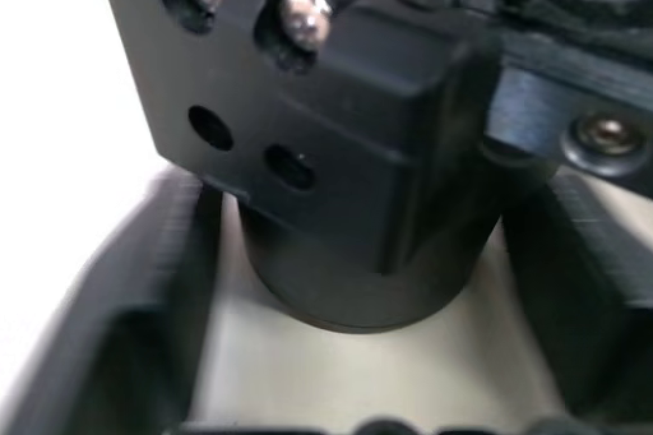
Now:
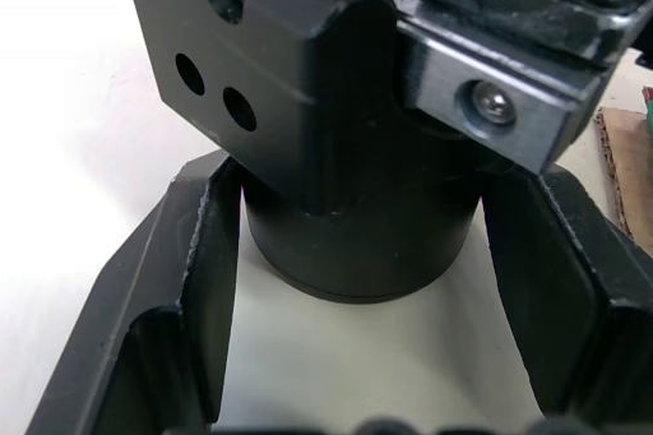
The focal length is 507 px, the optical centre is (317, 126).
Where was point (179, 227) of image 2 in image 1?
on the gripper
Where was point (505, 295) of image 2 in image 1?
on the gripper
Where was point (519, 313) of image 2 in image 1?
on the gripper
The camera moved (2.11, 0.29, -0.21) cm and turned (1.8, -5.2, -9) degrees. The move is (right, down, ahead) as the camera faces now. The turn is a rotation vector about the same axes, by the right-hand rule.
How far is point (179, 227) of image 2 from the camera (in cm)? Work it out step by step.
Same point in image 1: it moves with the camera, so can't triangulate
Depth by eye ≈ 6.5 cm
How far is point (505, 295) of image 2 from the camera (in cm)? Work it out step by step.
Same point in image 1: it moves with the camera, so can't triangulate
Depth by eye ≈ 8.1 cm
